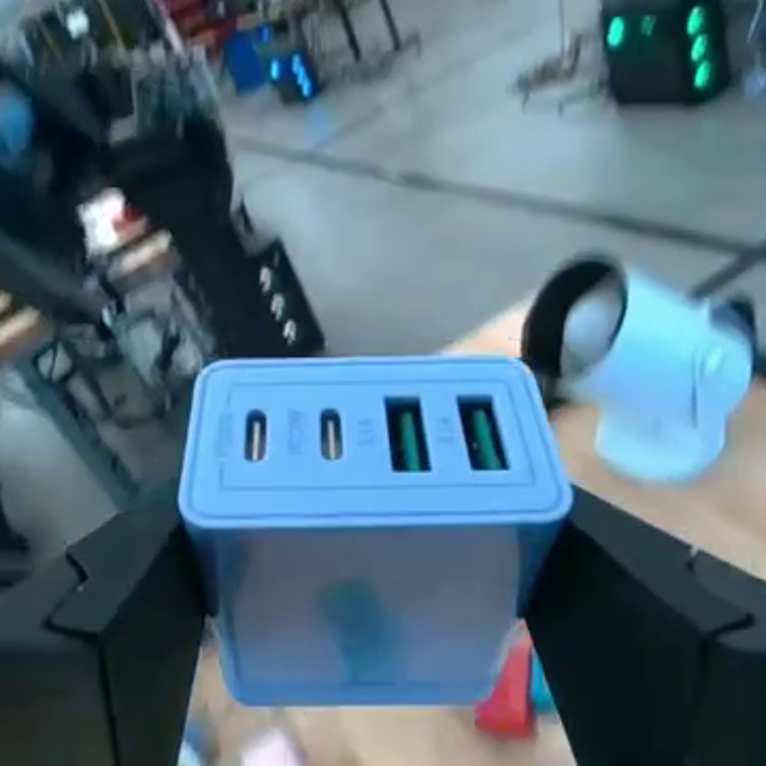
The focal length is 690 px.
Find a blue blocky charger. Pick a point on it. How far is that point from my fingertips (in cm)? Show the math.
Where the fingertips would meet: at (368, 497), depth: about 10.9 cm
Blue blocky charger: at (377, 496), depth: about 7.9 cm
Ahead = object depth - fingertip depth = 7.9 - 10.9 = -3.0 cm
Right of the fingertips: about -0.2 cm
Down from the fingertips: about -0.5 cm
Straight-line distance = sqrt(ahead^2 + right^2 + down^2) = sqrt((-3.0)^2 + (-0.2)^2 + (-0.5)^2) = 3.0 cm
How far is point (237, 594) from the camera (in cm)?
8.7
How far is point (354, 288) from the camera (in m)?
3.13
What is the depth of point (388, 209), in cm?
371.7
